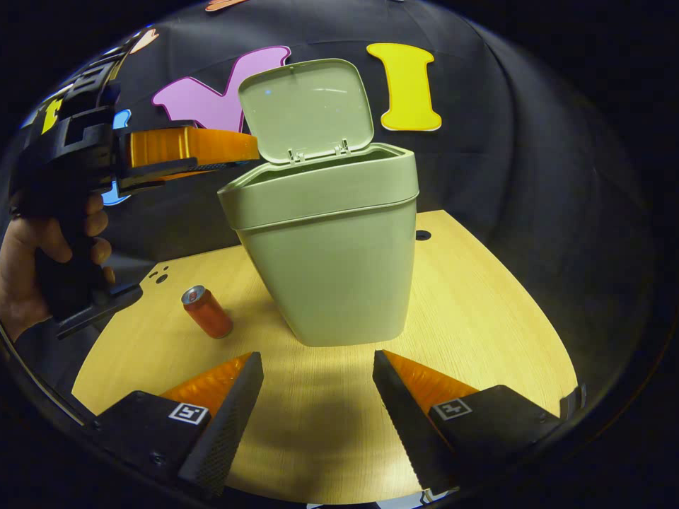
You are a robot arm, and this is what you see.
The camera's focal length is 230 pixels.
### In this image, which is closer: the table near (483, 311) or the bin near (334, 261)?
The bin.

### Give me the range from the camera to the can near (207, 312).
About 338 millimetres.

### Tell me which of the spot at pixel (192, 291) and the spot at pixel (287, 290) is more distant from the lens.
The spot at pixel (192, 291).

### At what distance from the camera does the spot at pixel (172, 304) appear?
About 496 millimetres.

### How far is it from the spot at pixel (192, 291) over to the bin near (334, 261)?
About 296 millimetres.

